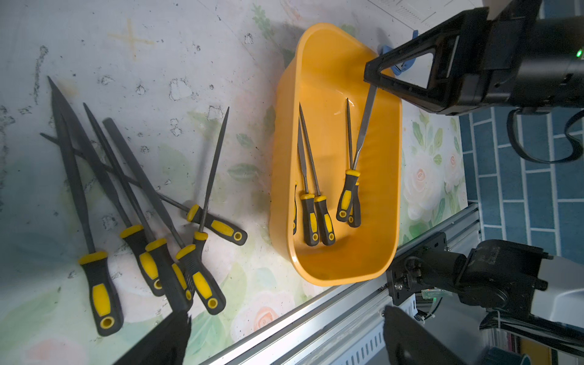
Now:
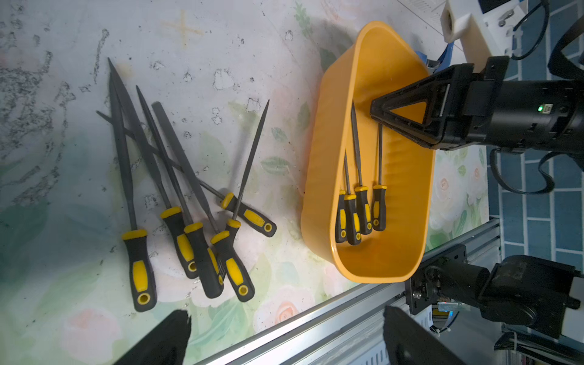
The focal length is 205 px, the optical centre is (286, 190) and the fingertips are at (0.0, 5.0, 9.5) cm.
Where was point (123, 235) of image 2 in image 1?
[80, 259]
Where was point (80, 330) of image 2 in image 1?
[41, 362]
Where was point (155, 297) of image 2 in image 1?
[121, 319]
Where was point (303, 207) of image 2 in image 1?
[271, 213]
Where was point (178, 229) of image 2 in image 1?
[140, 247]
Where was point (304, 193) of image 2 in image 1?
[271, 198]
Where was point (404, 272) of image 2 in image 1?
[377, 269]
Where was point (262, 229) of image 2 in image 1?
[232, 238]
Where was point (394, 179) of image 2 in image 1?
[366, 174]
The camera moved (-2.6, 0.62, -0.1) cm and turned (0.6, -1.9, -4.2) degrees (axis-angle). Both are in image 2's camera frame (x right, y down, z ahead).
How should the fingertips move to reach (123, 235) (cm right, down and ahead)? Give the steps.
Same point in image 1: (80, 259)
Lens distortion: small
Corrected for the turn = (80, 259) rotated by (-0.6, 1.9, 4.2) degrees = (88, 245)
Parallax in x = 88 - 123 = -35 px
Pixels from centre = 88 - 286 = -198 px
Depth = (focal length · move right - pixels from centre · move ahead) / parallax = (205 · (-2.6) - (-198) · (-0.1)) / (-35) = (-533 - 19.8) / (-35) = -552.8 / (-35) = 15.8 cm
Right of the camera ≈ -12.7 cm
Down from the camera ≈ 3.2 cm
From the fingertips = (right, down, depth) - fingertips = (-12.7, 3.2, 15.8) - (0.0, 5.0, 9.5) = (-12.7, -1.8, 6.3) cm
Between the fingers? no
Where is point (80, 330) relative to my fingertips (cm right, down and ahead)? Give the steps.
Same point in image 1: (41, 362)
Lens distortion: small
Corrected for the turn = (41, 362) rotated by (-0.6, 1.9, 4.2) degrees = (44, 341)
Parallax in x = 44 - 80 = -36 px
Pixels from centre = 44 - 286 = -242 px
Depth = (focal length · move right - pixels from centre · move ahead) / parallax = (205 · (-2.6) - (-242) · (-0.1)) / (-36) = (-533 - 24.2) / (-36) = -557.2 / (-36) = 15.5 cm
Right of the camera ≈ -15.7 cm
Down from the camera ≈ 10.0 cm
From the fingertips = (right, down, depth) - fingertips = (-15.7, 10.0, 15.5) - (0.0, 5.0, 9.5) = (-15.7, 5.0, 6.0) cm
Between the fingers? no
